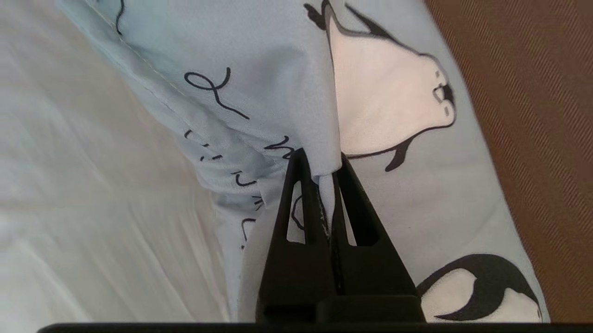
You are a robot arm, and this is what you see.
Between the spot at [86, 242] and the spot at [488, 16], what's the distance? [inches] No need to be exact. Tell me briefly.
Roughly 15 inches in a straight line.
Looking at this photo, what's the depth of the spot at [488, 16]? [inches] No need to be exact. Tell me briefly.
Depth: 11 inches.
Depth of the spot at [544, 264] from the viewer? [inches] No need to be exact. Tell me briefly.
12 inches from the camera.
